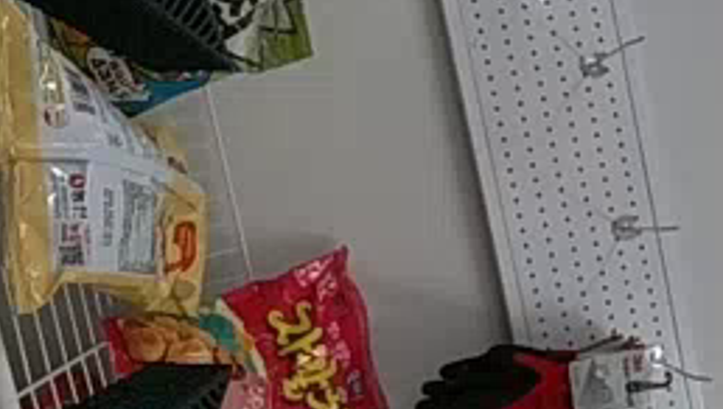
<question>Work out how far point (483, 289) is from the camera's viewpoint.
1. 110.8 cm 2. 192.9 cm 3. 63.7 cm</question>
<answer>3</answer>
<question>Let me know the depth of point (337, 348).
1. 126.1 cm 2. 59.4 cm</question>
<answer>2</answer>
<question>If I drew a straight line from point (483, 289) to point (284, 267), how long would it be?
1. 20.9 cm 2. 41.8 cm</question>
<answer>1</answer>
<question>Calculate the distance from point (640, 26) to point (679, 158).
1. 9.9 cm 2. 15.0 cm 3. 6.6 cm 4. 4.3 cm</question>
<answer>2</answer>
<question>Say the depth of point (278, 225).
1. 32.3 cm 2. 64.1 cm 3. 251.4 cm 4. 126.9 cm</question>
<answer>2</answer>
<question>Based on this photo, what's the distance between point (337, 348) and point (278, 225)?
1. 19.7 cm 2. 27.6 cm 3. 38.7 cm 4. 14.0 cm</question>
<answer>4</answer>
<question>distance from camera to point (284, 267)?
1. 118.7 cm 2. 64.0 cm 3. 220.2 cm 4. 34.5 cm</question>
<answer>2</answer>
